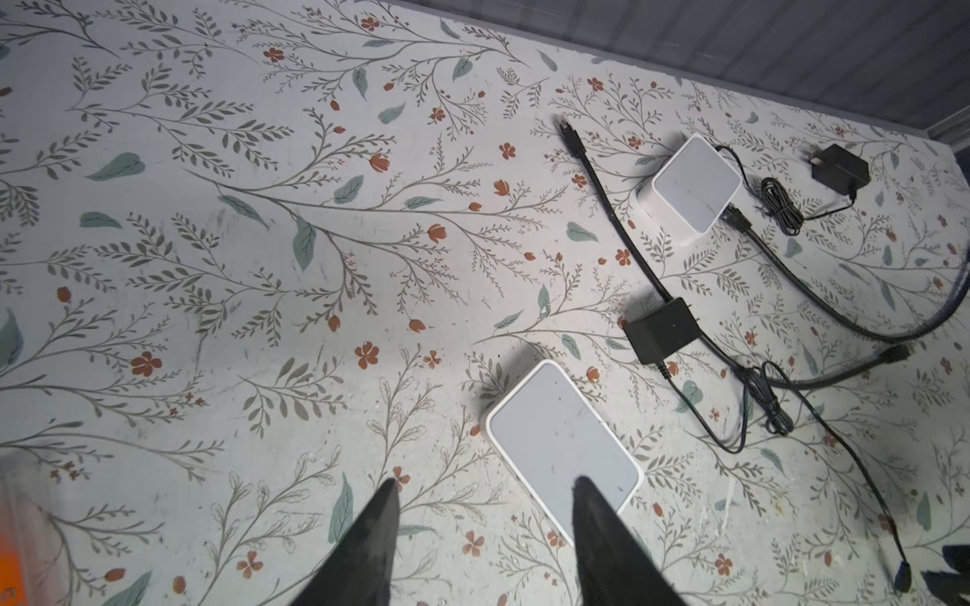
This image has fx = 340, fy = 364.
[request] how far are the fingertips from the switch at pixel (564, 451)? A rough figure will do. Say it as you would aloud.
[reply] One hundred fifty-three millimetres.
